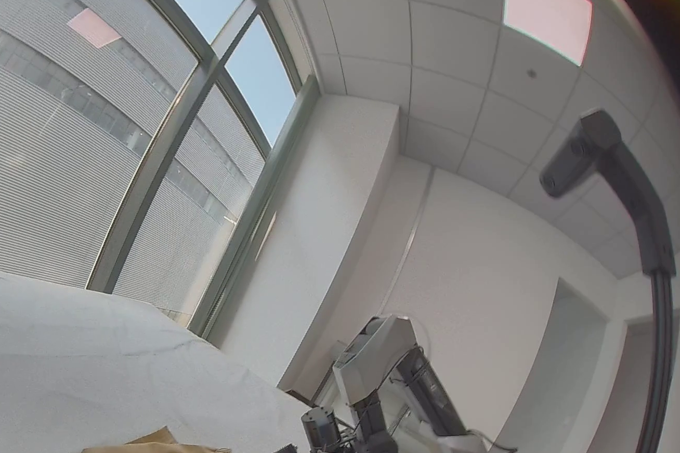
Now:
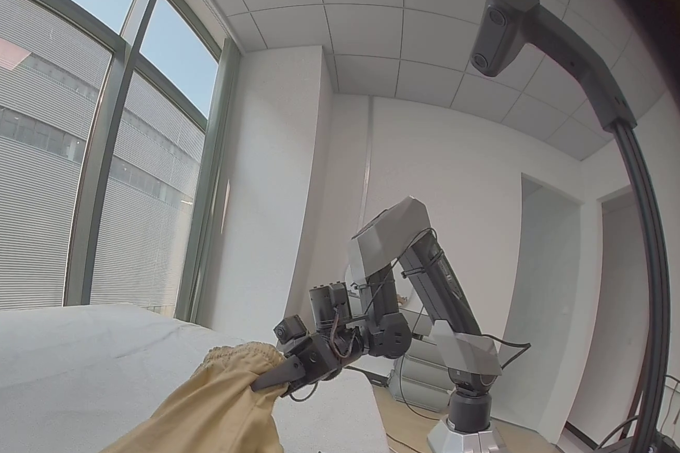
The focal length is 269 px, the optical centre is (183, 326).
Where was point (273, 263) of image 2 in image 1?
[296, 302]
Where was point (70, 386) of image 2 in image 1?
[76, 371]
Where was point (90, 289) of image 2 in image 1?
[116, 279]
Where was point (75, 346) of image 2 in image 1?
[89, 332]
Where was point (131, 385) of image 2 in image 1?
[134, 386]
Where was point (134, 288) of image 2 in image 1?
[157, 289]
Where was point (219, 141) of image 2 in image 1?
[277, 171]
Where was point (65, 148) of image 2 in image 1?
[127, 136]
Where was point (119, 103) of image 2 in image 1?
[193, 110]
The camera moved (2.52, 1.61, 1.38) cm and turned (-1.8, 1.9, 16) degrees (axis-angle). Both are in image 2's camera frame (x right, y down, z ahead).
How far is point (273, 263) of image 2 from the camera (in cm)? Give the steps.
In image 1: (296, 302)
Lens distortion: small
Corrected for the turn = (296, 302) rotated by (1.8, -1.9, -16) degrees = (274, 265)
Shift in y = 265 - 263 = 2 px, too small to triangulate
Depth by eye: about 205.4 cm
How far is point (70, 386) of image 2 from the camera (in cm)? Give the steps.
In image 1: (76, 371)
Lens distortion: too large to triangulate
Depth by eye: about 57.3 cm
